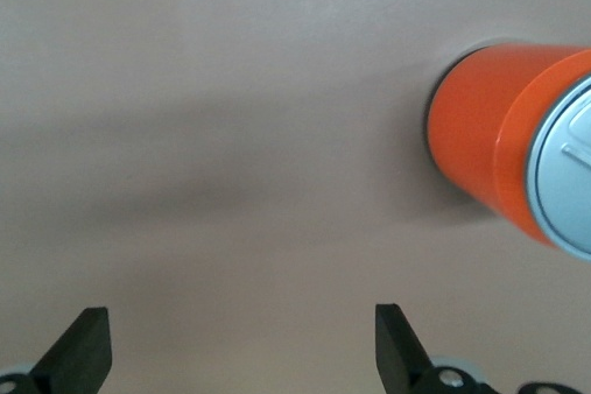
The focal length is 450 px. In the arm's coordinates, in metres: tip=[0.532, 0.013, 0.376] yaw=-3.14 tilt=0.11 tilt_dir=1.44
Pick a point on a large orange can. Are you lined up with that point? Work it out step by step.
Large orange can: at (535, 125)
Going straight down, the gripper lands at: (265, 127)
Offset right in the image ≈ 0.210 m
Offset up in the image ≈ 0.033 m
Image right, in the arm's axes = (cos(yaw), sin(yaw)) = (cos(-3.14), sin(-3.14)) = (-1.000, -0.002)
Image up, in the arm's axes = (-sin(yaw), cos(yaw)) = (0.002, -1.000)
Move = offset right * image right + offset up * image up = 0.210 * (-1.000, -0.002) + 0.033 * (0.002, -1.000) = (-0.210, -0.033) m
Goal = tip + move = (0.532, 0.013) + (-0.210, -0.033) = (0.322, -0.020) m
Length of the move = sqrt((-0.210)^2 + (-0.033)^2) = 0.213 m
Lined up (within 0.02 m)? 0.213 >= 0.02, so no
